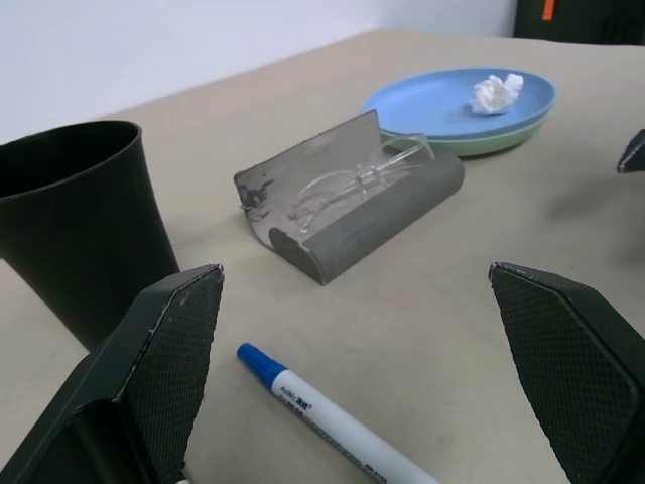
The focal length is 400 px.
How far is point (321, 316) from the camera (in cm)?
23.1
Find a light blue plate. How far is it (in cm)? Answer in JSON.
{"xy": [428, 105], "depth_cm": 45.7}
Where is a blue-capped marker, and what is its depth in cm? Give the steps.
Location: (359, 444)
Edges: (323, 436), (342, 410)
Size in the image = √((342 − 323)² + (436 − 410)²) = 32 px
Real size ≈ 1.3 cm
Distance from the camera = focal length × real size / size in the image = 400 × 1.3 / 32 = 16.2 cm
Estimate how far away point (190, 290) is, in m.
0.082
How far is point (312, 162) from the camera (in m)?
0.328
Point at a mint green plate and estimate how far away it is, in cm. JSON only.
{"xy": [476, 146], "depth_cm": 34.9}
